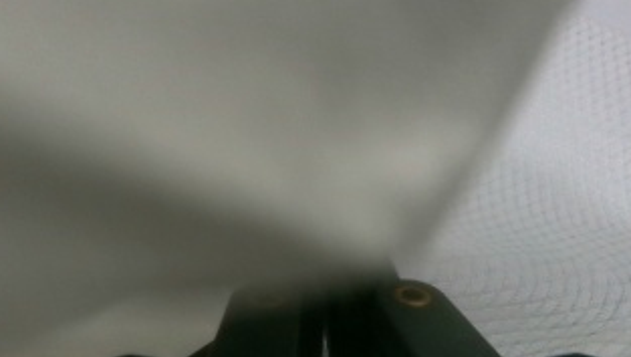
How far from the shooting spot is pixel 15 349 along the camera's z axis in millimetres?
177

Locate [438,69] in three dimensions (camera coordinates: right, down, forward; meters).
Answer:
(0.068, -0.061, 0.254)

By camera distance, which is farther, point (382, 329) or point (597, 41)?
point (597, 41)

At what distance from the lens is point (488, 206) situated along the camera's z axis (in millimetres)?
221

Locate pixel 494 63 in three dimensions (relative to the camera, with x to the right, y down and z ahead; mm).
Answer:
(102, -66, 264)

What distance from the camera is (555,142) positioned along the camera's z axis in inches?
9.50

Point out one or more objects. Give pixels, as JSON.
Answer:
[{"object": "white mesh bag", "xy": [575, 184]}]

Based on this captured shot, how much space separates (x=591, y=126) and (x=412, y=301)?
0.724ft

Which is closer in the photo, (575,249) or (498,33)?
(575,249)

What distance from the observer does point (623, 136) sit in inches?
9.62

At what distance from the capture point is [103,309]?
0.188 m

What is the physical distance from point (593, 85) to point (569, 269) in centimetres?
11.4

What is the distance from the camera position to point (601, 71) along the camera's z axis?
266mm

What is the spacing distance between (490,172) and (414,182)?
0.128 ft

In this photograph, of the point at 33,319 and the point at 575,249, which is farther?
the point at 575,249

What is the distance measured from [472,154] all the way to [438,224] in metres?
0.046

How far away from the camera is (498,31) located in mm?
274

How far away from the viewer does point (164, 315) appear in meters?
0.189
